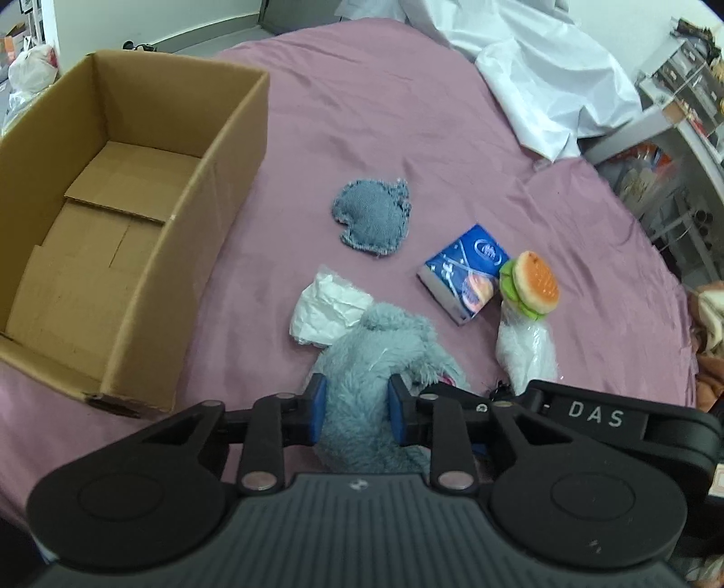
the point at (159,248) z-depth ... 11.0cm
distance the point at (282,320) to the point at (404,75) ... 36.8cm
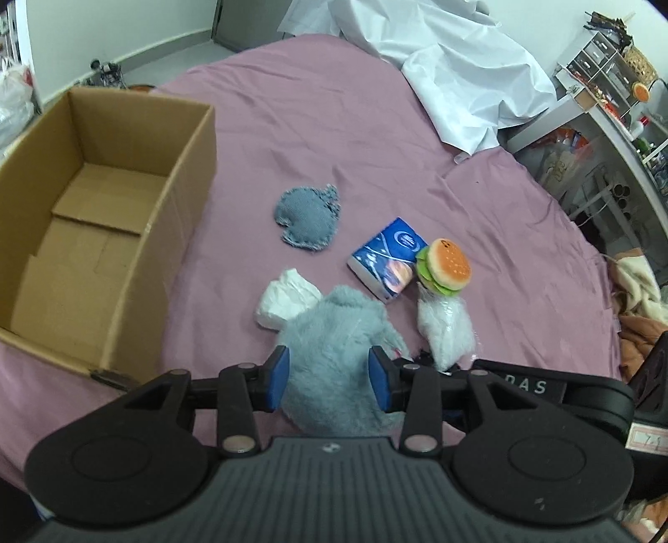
the point at (425,160) z-depth ... 39.7cm
distance the point at (550,248) to the point at (310,236) ... 41.1cm
